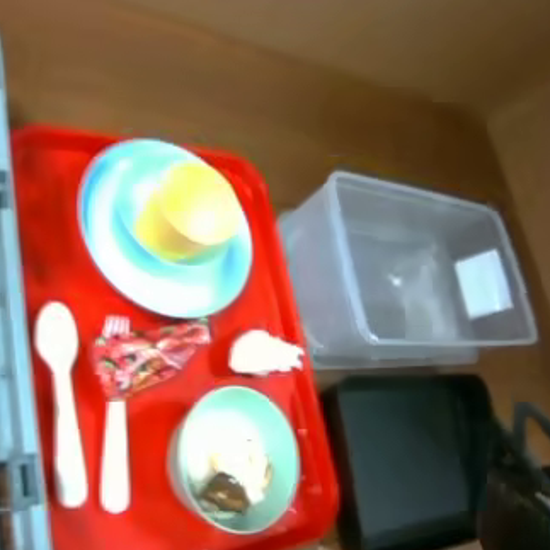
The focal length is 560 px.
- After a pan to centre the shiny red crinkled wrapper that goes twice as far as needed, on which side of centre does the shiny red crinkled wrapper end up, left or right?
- right
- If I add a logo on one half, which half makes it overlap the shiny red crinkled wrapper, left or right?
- left
